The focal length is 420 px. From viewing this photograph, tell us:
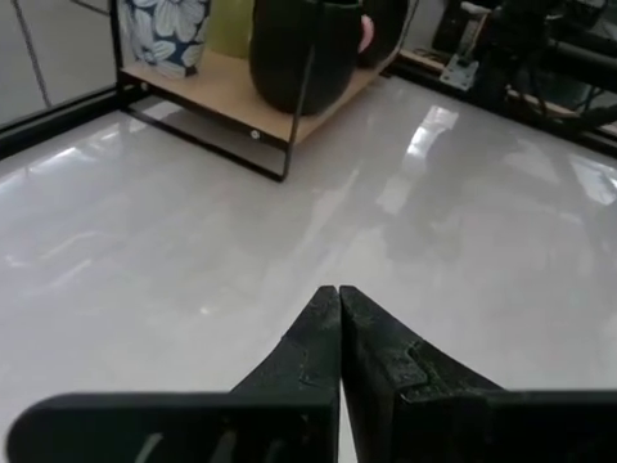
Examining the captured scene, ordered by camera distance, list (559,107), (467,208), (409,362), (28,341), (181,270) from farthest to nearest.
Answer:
(559,107) → (467,208) → (181,270) → (28,341) → (409,362)

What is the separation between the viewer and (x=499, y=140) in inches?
23.80

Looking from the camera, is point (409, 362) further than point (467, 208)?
No

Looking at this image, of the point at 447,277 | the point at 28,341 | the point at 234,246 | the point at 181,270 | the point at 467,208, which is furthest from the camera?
the point at 467,208

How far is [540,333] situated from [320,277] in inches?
7.15

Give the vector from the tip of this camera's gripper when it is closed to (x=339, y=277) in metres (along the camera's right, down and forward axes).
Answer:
(0.016, 0.016, 0.223)

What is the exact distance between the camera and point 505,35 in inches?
25.05

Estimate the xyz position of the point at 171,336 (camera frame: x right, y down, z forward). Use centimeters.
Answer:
(-8.7, 6.6, 26.1)

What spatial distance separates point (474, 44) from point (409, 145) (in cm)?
28.6

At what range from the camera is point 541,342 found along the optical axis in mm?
325

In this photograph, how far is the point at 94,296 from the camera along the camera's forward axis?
0.885 feet

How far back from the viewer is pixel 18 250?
0.285 metres

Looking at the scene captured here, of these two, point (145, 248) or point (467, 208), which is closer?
point (145, 248)

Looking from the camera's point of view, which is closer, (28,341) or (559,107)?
(28,341)

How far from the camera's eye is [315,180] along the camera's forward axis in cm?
42.7

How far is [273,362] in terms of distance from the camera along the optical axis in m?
0.066

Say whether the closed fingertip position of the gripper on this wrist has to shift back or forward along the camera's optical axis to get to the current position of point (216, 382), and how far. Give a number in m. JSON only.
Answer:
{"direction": "forward", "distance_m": 0.135}

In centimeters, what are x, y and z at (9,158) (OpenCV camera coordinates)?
(-25.8, -6.3, 35.2)

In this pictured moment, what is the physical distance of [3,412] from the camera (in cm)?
20.8

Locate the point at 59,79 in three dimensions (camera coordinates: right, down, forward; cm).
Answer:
(-129.3, -79.2, 213.1)

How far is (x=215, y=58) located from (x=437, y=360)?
494 millimetres

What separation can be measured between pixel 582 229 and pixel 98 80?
2.372m

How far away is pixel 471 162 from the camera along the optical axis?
53.2cm

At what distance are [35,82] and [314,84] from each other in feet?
7.418

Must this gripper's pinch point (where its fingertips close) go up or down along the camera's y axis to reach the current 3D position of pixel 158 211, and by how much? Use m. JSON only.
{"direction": "up", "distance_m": 0.037}

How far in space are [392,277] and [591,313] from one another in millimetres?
183

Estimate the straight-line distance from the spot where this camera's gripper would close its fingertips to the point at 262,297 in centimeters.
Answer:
19.7
